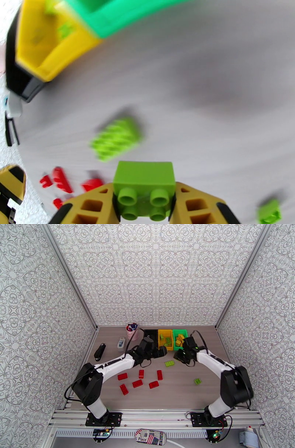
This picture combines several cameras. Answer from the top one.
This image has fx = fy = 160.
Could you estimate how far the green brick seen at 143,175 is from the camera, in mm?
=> 74 mm from the camera.
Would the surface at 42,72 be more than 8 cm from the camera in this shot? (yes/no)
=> yes
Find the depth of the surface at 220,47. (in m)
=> About 0.117 m.
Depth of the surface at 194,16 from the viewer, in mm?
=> The depth is 119 mm.
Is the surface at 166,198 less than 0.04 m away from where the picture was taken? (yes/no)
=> no
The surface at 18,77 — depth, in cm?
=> 22.4 cm.
